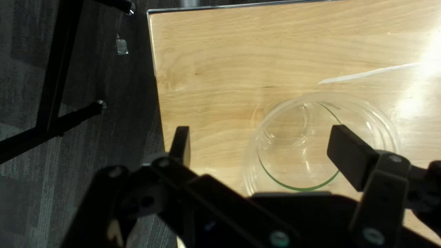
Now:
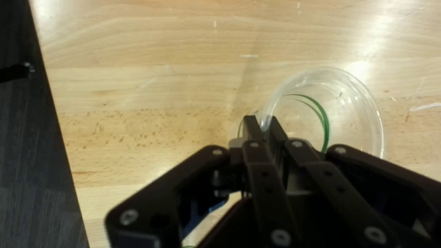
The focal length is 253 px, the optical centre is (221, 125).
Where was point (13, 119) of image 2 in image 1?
[87, 152]
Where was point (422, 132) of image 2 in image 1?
out of view
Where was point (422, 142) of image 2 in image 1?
out of view
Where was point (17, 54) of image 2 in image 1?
[93, 96]
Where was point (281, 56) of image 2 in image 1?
hidden
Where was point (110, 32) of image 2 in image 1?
[220, 146]
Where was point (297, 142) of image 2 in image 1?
on the gripper
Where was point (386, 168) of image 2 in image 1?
on the gripper
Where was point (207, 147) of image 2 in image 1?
on the gripper
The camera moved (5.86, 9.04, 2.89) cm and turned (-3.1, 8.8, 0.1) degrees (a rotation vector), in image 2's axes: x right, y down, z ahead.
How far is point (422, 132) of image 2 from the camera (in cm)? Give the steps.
Match in image 1: out of view, so can't triangulate
Estimated depth ≈ 27.2 cm
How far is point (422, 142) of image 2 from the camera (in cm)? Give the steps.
Match in image 1: out of view, so can't triangulate
Estimated depth ≈ 27.6 cm
